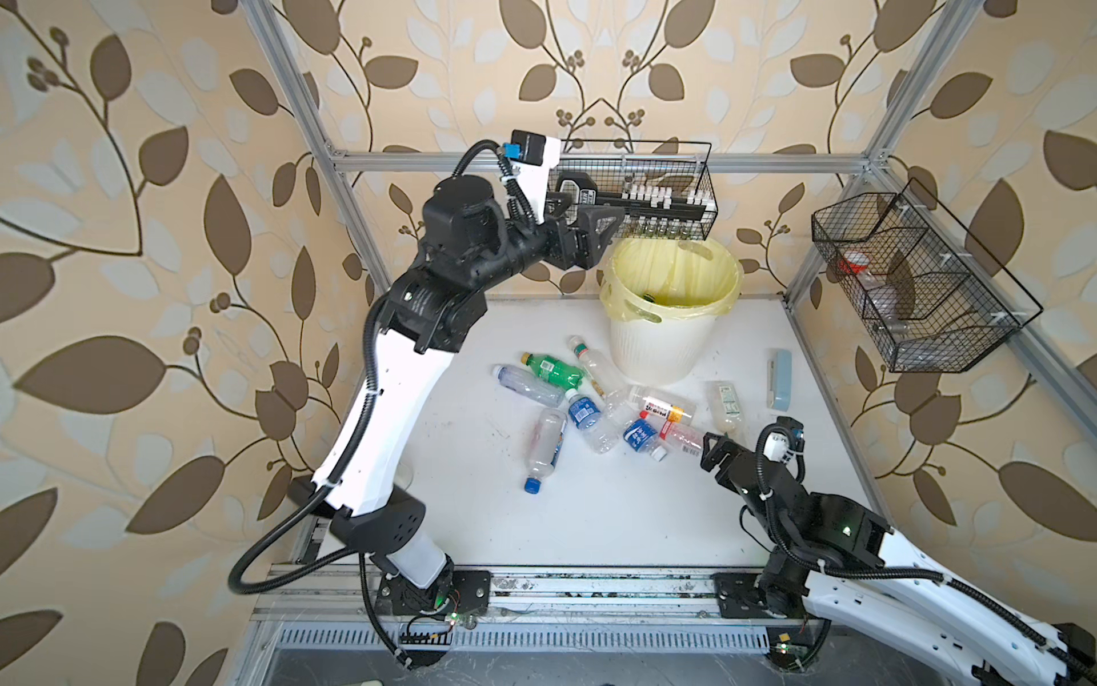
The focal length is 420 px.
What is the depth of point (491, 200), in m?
0.396
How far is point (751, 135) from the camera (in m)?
0.896
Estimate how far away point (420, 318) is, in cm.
40.2
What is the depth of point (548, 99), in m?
0.843
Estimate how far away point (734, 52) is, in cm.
78.3
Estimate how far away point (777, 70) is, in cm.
80.3
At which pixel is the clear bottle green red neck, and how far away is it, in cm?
(597, 370), 102.6 cm
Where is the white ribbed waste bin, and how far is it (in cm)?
(660, 353), 92.9 cm
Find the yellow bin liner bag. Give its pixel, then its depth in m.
(655, 280), 1.060 m
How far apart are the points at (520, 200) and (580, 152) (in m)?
0.556
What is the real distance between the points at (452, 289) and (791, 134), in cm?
85.9
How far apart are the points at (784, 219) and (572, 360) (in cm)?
64.3
